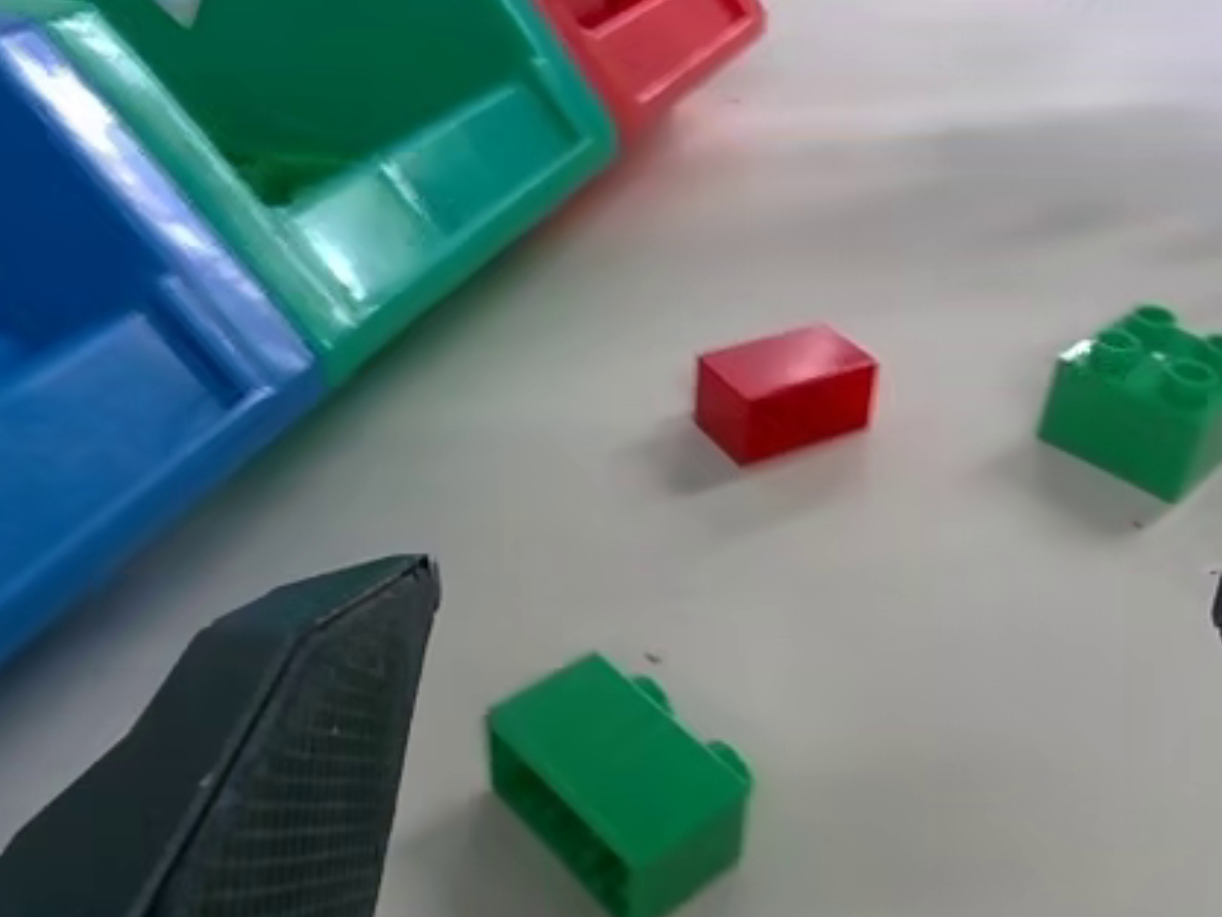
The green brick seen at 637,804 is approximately 2cm in width.
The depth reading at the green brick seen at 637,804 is 14cm.
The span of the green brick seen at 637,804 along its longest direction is 3cm.
